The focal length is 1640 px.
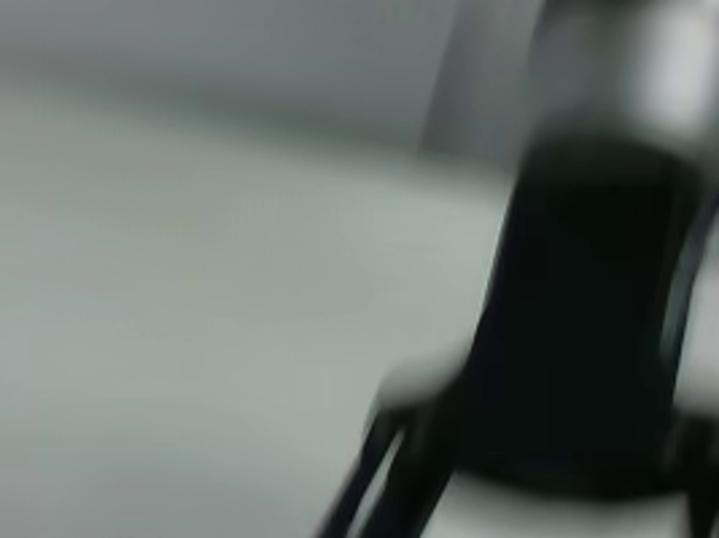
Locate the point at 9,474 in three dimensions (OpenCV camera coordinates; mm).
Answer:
(-106, 63, 490)

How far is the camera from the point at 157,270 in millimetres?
597

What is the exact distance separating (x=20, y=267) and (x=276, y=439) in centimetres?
11.8

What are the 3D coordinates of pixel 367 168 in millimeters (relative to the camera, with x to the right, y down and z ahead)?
(3, -42, 695)

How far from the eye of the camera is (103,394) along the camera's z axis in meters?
0.532

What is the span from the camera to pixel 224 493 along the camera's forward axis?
508 mm

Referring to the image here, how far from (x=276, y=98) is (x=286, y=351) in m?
0.278

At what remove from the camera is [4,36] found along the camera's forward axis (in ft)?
2.614

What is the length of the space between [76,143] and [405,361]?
0.557 feet

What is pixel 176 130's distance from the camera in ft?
2.241

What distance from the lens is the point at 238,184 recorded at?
660 millimetres

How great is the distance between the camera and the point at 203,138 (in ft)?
2.245

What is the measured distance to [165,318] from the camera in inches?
22.59

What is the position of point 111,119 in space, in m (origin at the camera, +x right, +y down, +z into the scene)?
(-0.103, -0.063, 0.679)

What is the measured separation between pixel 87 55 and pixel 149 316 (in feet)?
0.913

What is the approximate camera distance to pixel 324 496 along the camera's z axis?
0.518 m
